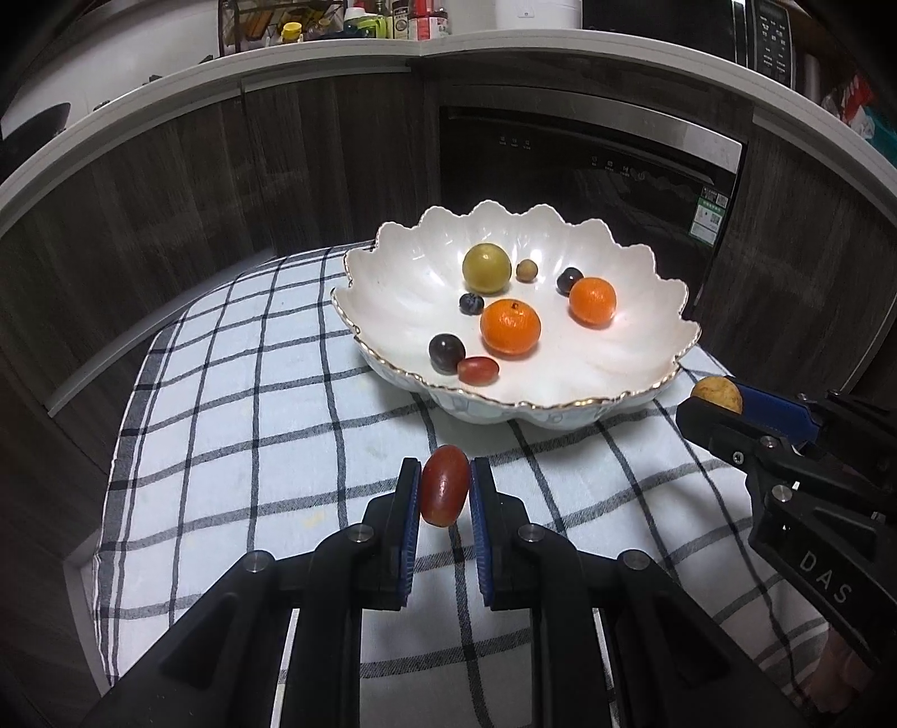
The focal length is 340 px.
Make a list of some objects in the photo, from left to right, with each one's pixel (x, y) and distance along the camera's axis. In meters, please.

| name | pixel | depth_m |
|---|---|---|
| checkered tablecloth | [254, 419] | 0.236 |
| white scalloped bowl | [403, 292] | 0.314 |
| dark purple grape | [446, 351] | 0.247 |
| dark purple grape | [469, 303] | 0.302 |
| green round fruit | [487, 268] | 0.309 |
| dark purple grape | [565, 281] | 0.318 |
| black built-in oven | [665, 183] | 0.375 |

